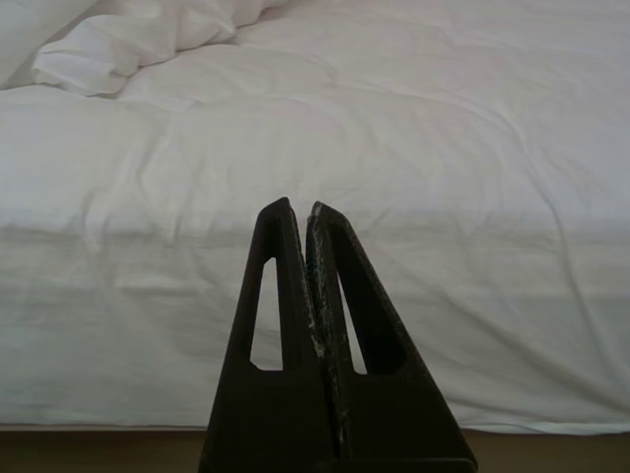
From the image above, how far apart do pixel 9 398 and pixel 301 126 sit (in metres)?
0.364

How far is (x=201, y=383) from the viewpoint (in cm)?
45.1

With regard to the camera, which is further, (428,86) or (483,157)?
(428,86)

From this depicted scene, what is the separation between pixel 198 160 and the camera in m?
0.407

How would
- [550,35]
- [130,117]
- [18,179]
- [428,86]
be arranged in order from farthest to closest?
1. [550,35]
2. [428,86]
3. [130,117]
4. [18,179]

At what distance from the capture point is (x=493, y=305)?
422 mm

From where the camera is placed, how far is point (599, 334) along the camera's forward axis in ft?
1.443

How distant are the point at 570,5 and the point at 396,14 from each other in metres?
0.250

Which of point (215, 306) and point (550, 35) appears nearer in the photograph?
point (215, 306)

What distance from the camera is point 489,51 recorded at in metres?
0.596

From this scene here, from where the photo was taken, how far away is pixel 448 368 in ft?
1.500

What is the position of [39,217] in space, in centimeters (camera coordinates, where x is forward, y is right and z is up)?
(37.7, -21.3, 1.5)

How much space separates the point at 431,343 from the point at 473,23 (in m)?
0.458

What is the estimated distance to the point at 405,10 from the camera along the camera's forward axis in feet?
2.411

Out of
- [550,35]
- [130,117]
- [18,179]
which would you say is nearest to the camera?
[18,179]

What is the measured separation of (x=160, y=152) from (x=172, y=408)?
0.234 metres

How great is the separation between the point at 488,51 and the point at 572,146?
0.202 meters

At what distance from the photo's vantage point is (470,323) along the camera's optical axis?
1.405 ft

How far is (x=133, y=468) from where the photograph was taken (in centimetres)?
72.0

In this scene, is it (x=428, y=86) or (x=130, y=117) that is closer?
(x=130, y=117)

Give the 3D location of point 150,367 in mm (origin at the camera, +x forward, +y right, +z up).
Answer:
(438, -146, -115)

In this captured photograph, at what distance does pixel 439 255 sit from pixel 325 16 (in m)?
0.446

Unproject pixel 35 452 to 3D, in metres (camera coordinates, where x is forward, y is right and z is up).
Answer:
(0.716, -0.415, -0.321)
